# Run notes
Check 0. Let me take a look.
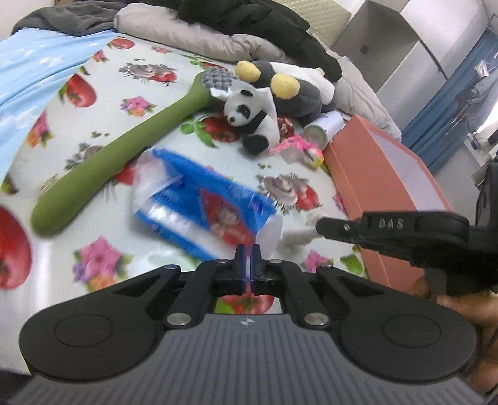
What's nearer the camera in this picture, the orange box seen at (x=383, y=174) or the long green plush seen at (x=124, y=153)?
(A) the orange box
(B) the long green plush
B
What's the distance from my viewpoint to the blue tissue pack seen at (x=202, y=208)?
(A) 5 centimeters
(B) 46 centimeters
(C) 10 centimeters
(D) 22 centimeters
D
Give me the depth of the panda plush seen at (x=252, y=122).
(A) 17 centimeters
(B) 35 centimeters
B
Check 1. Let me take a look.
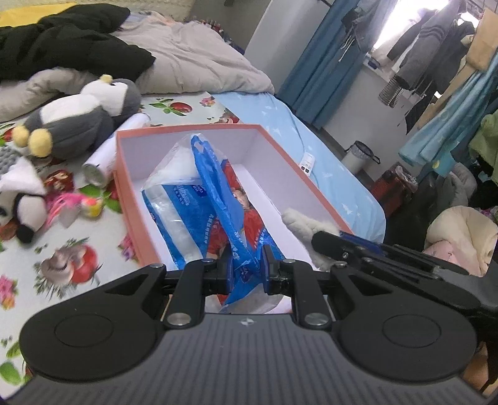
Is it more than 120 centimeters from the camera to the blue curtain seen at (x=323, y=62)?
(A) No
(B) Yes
B
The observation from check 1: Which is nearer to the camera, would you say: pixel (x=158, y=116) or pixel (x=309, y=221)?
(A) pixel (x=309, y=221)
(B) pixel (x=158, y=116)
A
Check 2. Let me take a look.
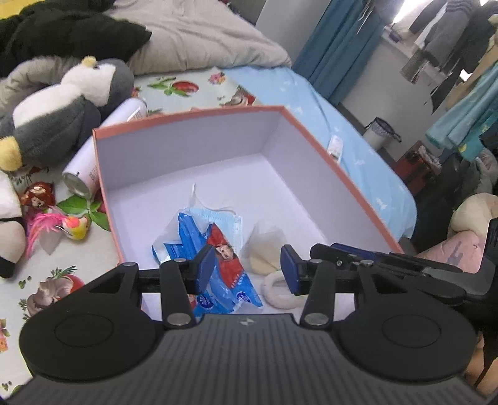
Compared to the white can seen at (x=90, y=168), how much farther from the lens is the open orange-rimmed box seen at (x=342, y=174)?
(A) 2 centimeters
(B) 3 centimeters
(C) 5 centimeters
C
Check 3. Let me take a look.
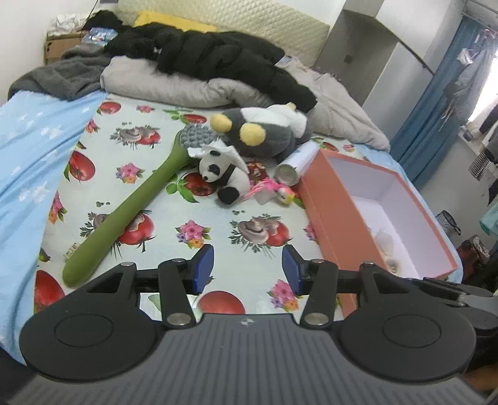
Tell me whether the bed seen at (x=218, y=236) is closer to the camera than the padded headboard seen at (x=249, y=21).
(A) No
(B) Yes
B
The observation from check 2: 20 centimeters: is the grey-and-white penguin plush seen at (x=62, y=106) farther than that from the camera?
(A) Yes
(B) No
A
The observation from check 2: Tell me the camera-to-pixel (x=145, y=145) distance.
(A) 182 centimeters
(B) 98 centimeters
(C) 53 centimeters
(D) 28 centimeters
D
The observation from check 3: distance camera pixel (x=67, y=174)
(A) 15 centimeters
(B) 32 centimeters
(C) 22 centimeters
B
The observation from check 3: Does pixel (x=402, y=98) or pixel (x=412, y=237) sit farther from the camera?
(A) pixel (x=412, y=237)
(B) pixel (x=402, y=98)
B
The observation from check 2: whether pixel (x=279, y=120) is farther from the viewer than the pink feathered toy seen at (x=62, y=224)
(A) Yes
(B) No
A
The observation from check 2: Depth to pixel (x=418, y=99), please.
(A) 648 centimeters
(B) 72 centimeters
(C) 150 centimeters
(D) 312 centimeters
C
